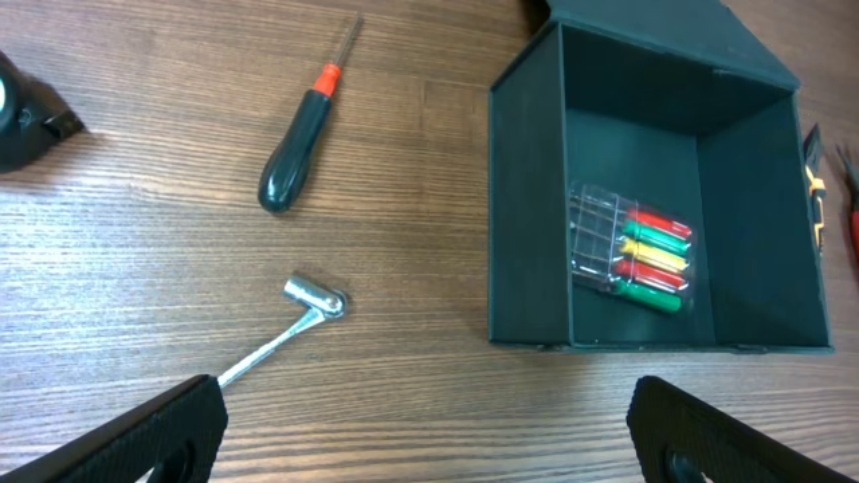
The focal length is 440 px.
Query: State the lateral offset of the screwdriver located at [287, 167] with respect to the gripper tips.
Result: Left by 77 mm.
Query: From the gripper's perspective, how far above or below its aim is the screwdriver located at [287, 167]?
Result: Up by 5 mm.
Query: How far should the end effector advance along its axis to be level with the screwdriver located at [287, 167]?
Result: 160 mm.
